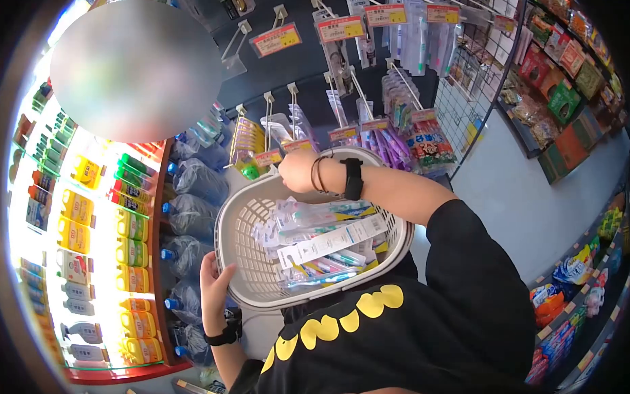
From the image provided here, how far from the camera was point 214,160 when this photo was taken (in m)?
1.433

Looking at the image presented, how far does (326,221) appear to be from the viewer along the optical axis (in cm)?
43.7

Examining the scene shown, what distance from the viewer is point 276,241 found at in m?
0.427

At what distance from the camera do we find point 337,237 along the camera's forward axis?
0.421 meters

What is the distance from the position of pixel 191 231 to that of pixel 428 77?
4.719 feet

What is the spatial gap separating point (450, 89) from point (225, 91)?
90.2 centimetres

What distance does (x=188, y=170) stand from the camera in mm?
1090

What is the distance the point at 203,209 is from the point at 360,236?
100.6 centimetres

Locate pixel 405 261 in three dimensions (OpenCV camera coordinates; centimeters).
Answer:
(14.2, 10.3, 29.6)

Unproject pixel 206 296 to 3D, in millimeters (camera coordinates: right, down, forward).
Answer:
(-198, 178, 307)

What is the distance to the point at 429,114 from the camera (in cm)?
48.3

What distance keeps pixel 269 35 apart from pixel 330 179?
258 millimetres

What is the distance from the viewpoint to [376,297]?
0.235 meters

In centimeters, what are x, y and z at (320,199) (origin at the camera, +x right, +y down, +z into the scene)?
(1.5, 0.7, 53.8)

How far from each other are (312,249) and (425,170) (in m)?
0.662

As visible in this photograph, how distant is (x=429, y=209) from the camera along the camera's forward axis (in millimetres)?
261

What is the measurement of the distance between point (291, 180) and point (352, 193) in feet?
0.371

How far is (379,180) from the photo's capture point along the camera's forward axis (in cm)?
27.5
